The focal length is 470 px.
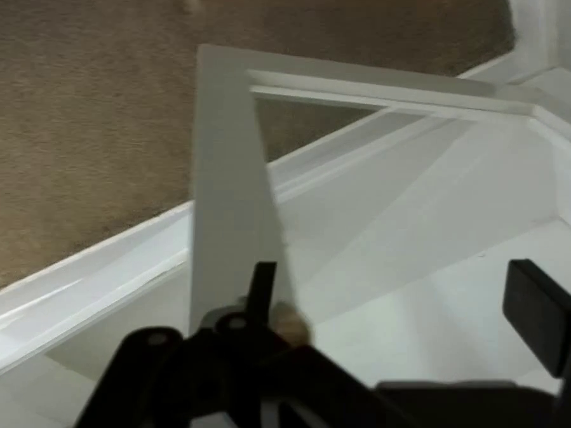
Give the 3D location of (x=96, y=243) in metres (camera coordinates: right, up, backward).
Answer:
(-0.325, -0.051, -0.819)

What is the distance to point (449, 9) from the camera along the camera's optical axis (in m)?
0.69

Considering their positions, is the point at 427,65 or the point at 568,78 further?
the point at 427,65

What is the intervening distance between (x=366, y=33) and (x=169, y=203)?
0.42m

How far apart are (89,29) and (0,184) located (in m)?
0.28

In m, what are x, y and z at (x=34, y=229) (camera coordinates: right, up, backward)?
(-0.409, -0.026, -0.783)

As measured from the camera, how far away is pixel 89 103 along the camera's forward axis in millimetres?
686

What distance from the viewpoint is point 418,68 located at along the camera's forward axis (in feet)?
2.41

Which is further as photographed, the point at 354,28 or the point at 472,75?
the point at 472,75

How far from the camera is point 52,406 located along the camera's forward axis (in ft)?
3.16

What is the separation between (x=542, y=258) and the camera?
2.531ft

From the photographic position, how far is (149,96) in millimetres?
693

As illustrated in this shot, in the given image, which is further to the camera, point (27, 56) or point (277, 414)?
point (27, 56)

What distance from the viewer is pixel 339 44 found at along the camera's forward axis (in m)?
0.69

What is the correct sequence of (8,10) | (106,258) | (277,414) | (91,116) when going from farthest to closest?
(106,258) > (91,116) > (8,10) > (277,414)

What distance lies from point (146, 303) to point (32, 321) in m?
0.17

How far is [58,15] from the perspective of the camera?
61.9 centimetres

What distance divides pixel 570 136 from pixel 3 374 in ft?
2.84

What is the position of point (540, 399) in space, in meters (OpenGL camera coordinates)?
(0.050, -0.037, -0.089)

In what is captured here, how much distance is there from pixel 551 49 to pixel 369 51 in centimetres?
26.8

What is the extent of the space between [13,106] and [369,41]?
519 mm

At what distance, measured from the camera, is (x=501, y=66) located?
73.7cm

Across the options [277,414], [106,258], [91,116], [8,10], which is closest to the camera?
[277,414]
